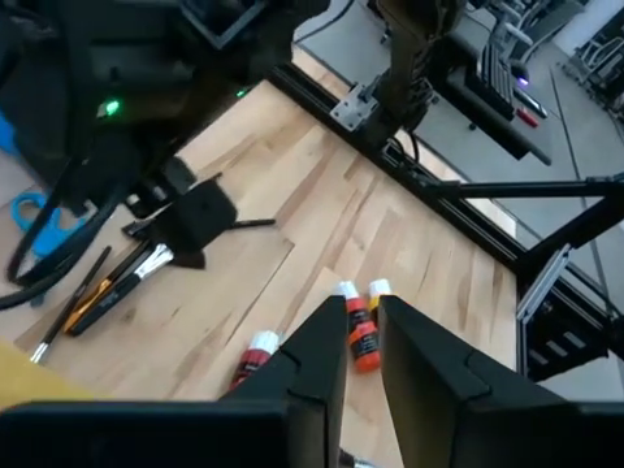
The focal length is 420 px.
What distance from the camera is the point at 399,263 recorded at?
59.8cm

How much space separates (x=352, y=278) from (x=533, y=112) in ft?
3.26

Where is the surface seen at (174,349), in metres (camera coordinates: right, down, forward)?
(-0.120, 0.101, 0.371)

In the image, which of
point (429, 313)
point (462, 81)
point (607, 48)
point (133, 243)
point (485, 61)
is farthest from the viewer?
point (607, 48)

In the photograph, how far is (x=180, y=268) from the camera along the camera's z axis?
421 mm

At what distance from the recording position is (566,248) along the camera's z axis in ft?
2.23

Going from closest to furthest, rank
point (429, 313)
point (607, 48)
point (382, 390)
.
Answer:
1. point (382, 390)
2. point (429, 313)
3. point (607, 48)

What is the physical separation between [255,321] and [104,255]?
153 millimetres

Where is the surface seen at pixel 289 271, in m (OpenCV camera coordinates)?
(-0.026, 0.043, 0.488)

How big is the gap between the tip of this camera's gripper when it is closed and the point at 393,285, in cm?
46.6

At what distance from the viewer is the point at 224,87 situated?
0.753ft

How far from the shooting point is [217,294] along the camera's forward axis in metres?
0.42

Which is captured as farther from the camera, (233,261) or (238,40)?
(233,261)

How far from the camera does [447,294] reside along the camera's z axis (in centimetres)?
61.0

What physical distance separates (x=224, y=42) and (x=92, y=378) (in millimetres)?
271

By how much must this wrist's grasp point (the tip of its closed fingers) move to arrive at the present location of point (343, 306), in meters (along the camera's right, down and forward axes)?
(-0.007, -0.004, -0.013)

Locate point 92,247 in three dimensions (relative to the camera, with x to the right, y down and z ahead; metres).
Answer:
(-0.200, 0.013, 0.389)

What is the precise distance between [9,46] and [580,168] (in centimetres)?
459.1

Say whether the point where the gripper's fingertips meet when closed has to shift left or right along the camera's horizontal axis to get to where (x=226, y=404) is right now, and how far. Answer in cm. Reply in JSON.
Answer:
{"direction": "left", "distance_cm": 2.1}

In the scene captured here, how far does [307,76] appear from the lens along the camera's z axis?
0.75m

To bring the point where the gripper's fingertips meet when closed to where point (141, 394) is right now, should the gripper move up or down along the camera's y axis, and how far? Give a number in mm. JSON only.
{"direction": "down", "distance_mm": 107}

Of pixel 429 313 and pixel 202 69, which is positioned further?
pixel 429 313

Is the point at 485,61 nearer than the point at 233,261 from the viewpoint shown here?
No

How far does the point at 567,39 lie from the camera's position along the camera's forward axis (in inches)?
198.43

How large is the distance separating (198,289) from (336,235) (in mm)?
213

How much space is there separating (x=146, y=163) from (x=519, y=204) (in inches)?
124.96

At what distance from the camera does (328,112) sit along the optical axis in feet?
2.36
